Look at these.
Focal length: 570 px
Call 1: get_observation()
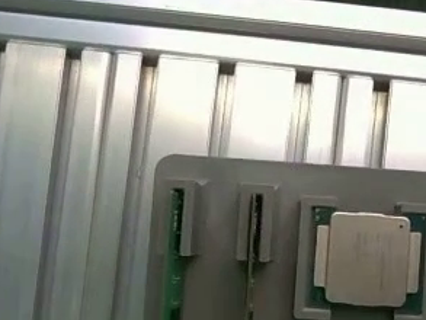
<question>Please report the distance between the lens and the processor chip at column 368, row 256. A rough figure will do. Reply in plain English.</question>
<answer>The processor chip at column 368, row 256 appears at a camera distance of 26 centimetres.</answer>
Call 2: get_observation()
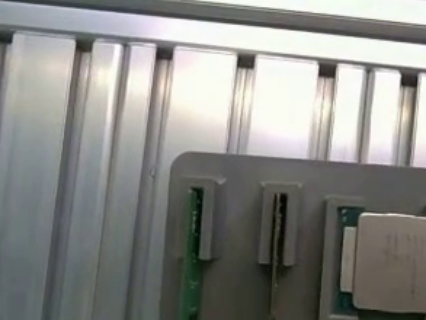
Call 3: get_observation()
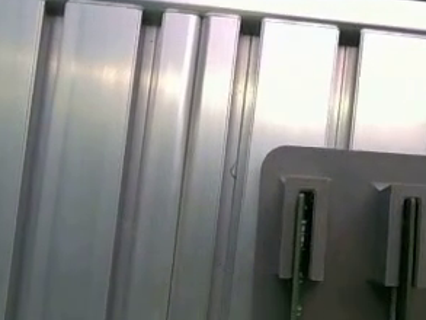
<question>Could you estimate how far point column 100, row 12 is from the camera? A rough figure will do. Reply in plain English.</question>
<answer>Point column 100, row 12 has a depth from the camera of 24 centimetres.</answer>
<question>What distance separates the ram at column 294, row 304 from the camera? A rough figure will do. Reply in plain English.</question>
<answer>Looking through the camera, the ram at column 294, row 304 is about 19 centimetres away.</answer>
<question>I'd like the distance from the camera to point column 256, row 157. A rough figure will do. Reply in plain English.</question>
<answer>Looking through the camera, point column 256, row 157 is about 22 centimetres away.</answer>
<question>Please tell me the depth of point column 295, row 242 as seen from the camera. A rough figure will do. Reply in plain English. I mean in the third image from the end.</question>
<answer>Point column 295, row 242 is at a depth of 27 centimetres.</answer>
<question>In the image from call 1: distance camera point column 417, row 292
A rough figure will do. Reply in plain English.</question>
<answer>The range from the camera to point column 417, row 292 is 26 centimetres.</answer>
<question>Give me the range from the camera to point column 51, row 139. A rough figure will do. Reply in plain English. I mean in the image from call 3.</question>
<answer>The camera is separated from point column 51, row 139 by 23 centimetres.</answer>
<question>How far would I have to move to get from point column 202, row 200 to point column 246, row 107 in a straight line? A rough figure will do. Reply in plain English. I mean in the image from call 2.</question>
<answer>The 3D distance between point column 202, row 200 and point column 246, row 107 comes to 6 centimetres.</answer>
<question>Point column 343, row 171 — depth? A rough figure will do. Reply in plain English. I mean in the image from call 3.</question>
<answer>The camera sees point column 343, row 171 at a depth of 22 centimetres.</answer>
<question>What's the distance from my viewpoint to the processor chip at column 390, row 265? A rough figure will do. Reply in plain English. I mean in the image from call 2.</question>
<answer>Relative to the camera, the processor chip at column 390, row 265 sits at a depth of 24 centimetres.</answer>
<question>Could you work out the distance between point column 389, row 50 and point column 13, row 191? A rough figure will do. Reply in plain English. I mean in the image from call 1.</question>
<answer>The distance separating point column 389, row 50 and point column 13, row 191 is roughly 21 centimetres.</answer>
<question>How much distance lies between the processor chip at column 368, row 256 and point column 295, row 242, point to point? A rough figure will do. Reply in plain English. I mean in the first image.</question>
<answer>The distance from the processor chip at column 368, row 256 to point column 295, row 242 is 4 centimetres.</answer>
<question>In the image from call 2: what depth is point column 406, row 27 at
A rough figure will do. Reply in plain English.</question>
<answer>Point column 406, row 27 lies at roughly 28 centimetres from the camera.</answer>
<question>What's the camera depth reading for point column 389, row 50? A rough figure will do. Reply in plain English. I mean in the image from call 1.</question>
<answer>Relative to the camera, point column 389, row 50 sits at a depth of 30 centimetres.</answer>
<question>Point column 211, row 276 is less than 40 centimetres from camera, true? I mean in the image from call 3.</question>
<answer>yes</answer>
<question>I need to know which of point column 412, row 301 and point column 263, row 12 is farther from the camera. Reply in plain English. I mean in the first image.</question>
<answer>Ranking point column 412, row 301 and point column 263, row 12 by depth, the farther comes out as point column 263, row 12.</answer>
